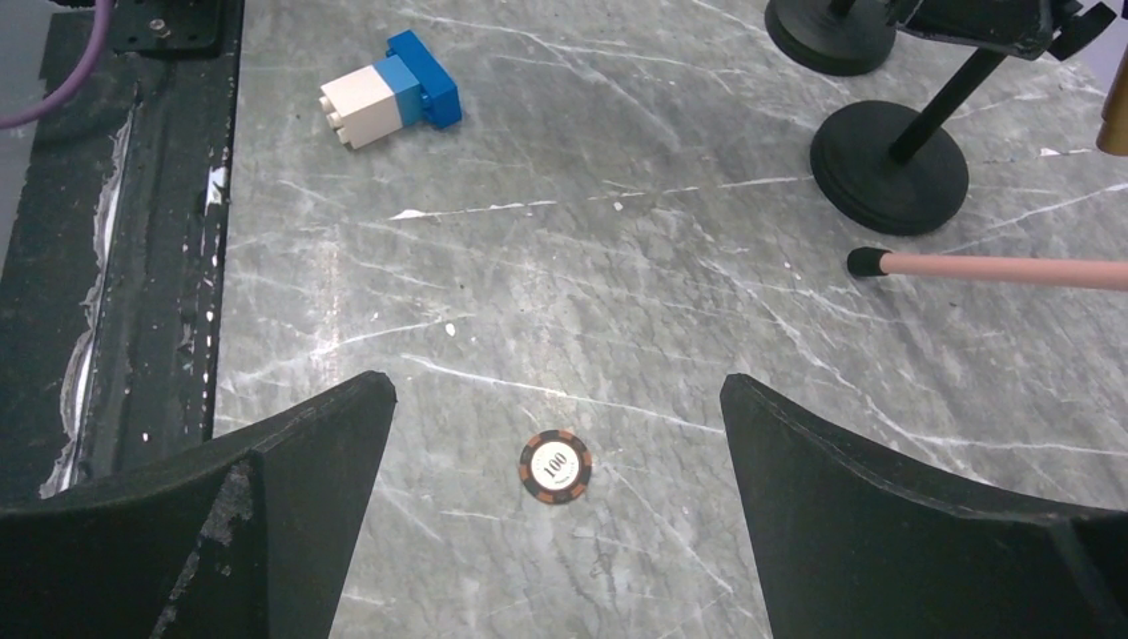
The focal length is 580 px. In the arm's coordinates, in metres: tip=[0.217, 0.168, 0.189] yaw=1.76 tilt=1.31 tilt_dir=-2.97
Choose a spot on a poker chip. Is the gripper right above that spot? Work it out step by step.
Poker chip: at (554, 469)
Going straight down, the gripper lands at: (534, 493)
Gap right in the picture: about 0.010 m
Gap up in the picture: about 0.013 m
Picture right, in the arm's axes = (cos(yaw), sin(yaw)) = (cos(1.76), sin(1.76)) = (-0.188, 0.982)
Picture up, in the arm's axes = (-sin(yaw), cos(yaw)) = (-0.982, -0.188)
Move = gap right * picture right + gap up * picture up = 0.010 * (-0.188, 0.982) + 0.013 * (-0.982, -0.188) = (-0.015, 0.007) m
New position = tip + move = (0.217, 0.168) + (-0.015, 0.007) = (0.202, 0.175) m
Length of the move = sqrt((-0.015)^2 + 0.007^2) = 0.017 m
Lined up (within 0.02 m)? 0.017 < 0.02, so yes
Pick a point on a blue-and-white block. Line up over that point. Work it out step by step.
Blue-and-white block: at (393, 93)
Going straight down, the gripper lands at: (534, 493)
Gap right in the picture: about -0.104 m
Gap up in the picture: about 0.249 m
Picture right, in the arm's axes = (cos(yaw), sin(yaw)) = (cos(1.76), sin(1.76)) = (-0.188, 0.982)
Picture up, in the arm's axes = (-sin(yaw), cos(yaw)) = (-0.982, -0.188)
Move = gap right * picture right + gap up * picture up = -0.104 * (-0.188, 0.982) + 0.249 * (-0.982, -0.188) = (-0.225, -0.149) m
New position = tip + move = (0.217, 0.168) + (-0.225, -0.149) = (-0.008, 0.019) m
Length of the move = sqrt((-0.225)^2 + (-0.149)^2) = 0.270 m
Lined up before moving (within 0.02 m)? 0.270 >= 0.02, so no
